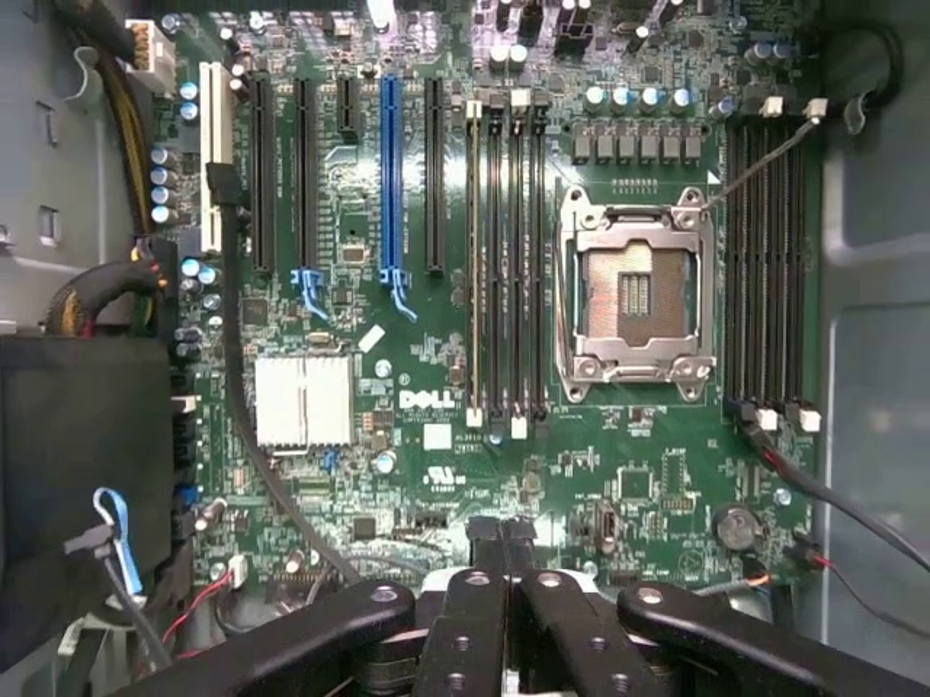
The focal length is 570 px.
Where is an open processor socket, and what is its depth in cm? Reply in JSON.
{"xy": [638, 296], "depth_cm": 27.5}
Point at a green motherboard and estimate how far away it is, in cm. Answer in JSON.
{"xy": [436, 362], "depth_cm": 27.8}
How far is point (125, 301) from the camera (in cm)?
25.1
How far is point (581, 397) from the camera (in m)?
0.278
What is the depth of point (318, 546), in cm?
27.1
